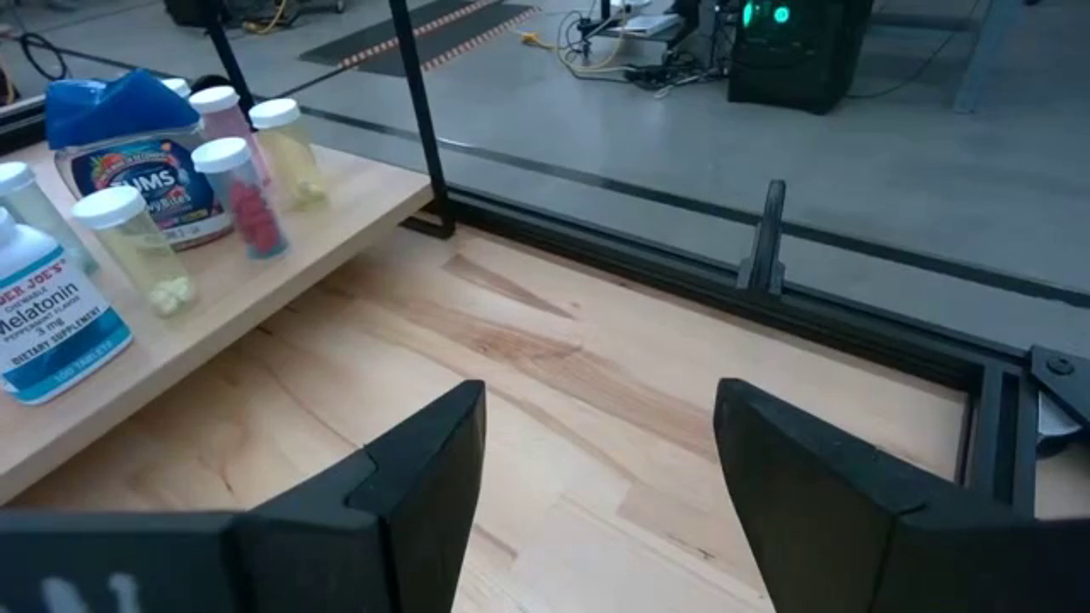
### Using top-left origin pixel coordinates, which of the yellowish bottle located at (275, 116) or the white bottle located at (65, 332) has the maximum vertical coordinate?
the white bottle

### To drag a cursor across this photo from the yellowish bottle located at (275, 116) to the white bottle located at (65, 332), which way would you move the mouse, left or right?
left

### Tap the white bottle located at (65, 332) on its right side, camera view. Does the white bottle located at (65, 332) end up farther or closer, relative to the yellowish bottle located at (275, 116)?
farther

